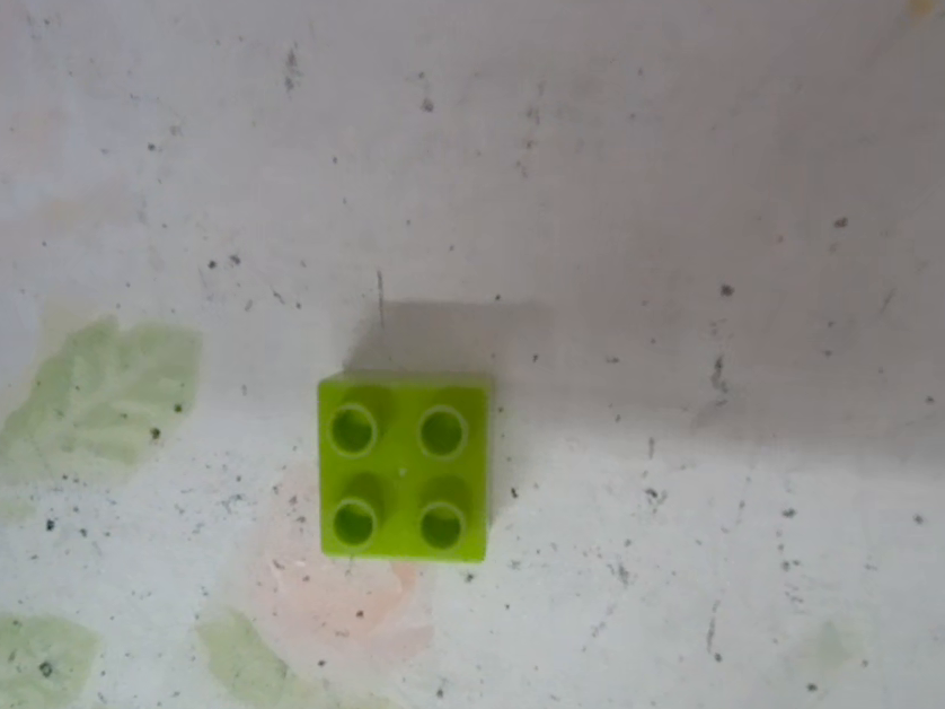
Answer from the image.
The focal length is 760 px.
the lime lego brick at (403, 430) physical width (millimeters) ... 31
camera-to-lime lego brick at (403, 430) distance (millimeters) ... 138
